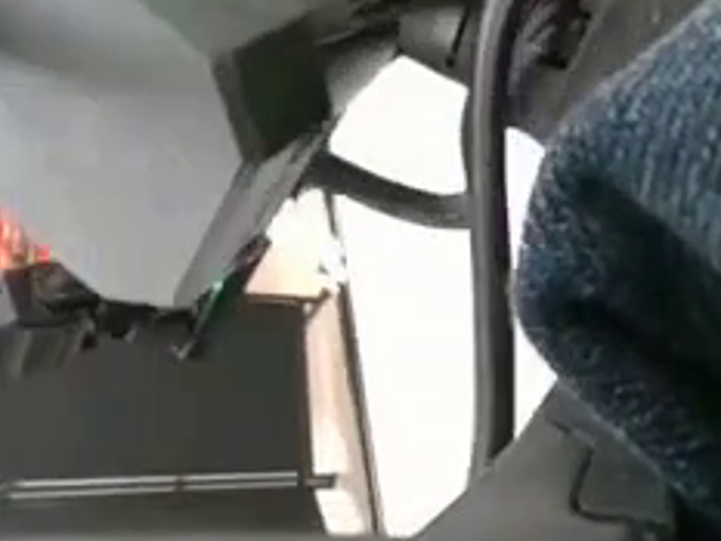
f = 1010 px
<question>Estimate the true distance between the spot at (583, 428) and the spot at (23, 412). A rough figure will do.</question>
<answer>278 cm</answer>
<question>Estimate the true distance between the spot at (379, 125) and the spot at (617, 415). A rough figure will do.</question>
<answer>56 cm</answer>
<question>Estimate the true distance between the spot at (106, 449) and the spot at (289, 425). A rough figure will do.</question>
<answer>47 cm</answer>
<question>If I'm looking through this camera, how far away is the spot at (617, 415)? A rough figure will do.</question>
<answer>7 cm</answer>
